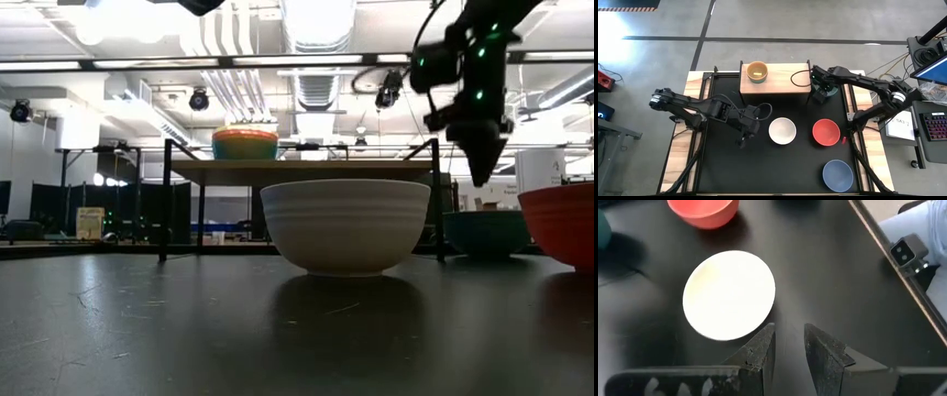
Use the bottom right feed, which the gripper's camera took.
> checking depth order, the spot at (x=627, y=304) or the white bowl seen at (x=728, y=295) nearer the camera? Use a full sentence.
From the camera's viewpoint, the closer of the spot at (x=627, y=304) and the white bowl seen at (x=728, y=295) is the white bowl seen at (x=728, y=295).
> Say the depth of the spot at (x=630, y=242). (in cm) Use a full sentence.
In this image, the depth of the spot at (x=630, y=242) is roughly 41.3 centimeters.
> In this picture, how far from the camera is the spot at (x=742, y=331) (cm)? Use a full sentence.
The range from the camera to the spot at (x=742, y=331) is 26.3 centimeters.
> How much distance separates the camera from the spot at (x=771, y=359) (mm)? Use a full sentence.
From where the picture was taken, the spot at (x=771, y=359) is about 80 millimeters away.
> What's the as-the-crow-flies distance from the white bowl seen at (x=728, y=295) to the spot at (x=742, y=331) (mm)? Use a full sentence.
The distance of the white bowl seen at (x=728, y=295) from the spot at (x=742, y=331) is about 71 millimeters.
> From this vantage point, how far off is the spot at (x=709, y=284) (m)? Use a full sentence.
Relative to the camera, the spot at (x=709, y=284) sits at a depth of 0.304 meters.
